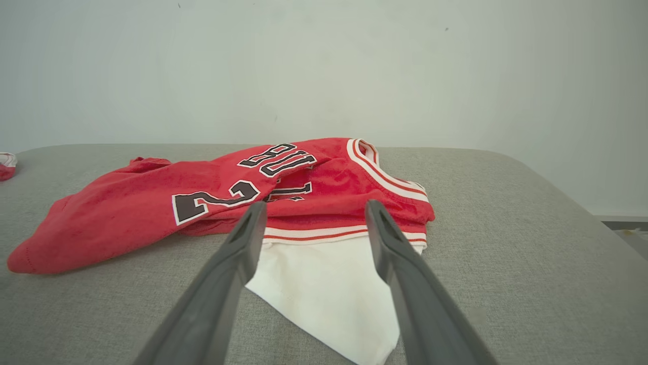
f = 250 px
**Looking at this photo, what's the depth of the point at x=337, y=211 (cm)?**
25.4 cm

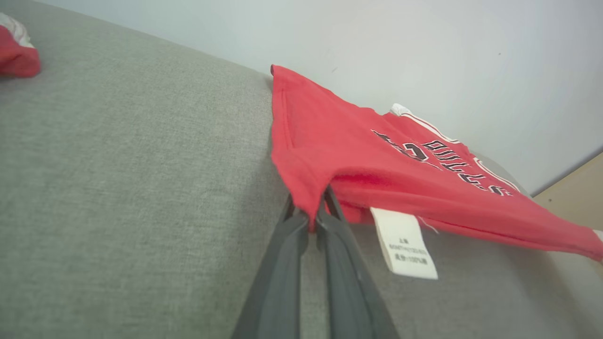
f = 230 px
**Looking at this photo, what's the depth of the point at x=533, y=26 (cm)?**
52.2 cm

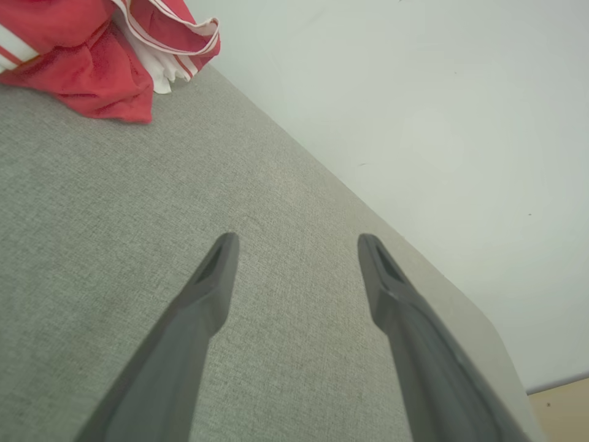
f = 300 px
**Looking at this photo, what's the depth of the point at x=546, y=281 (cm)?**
83.9 cm

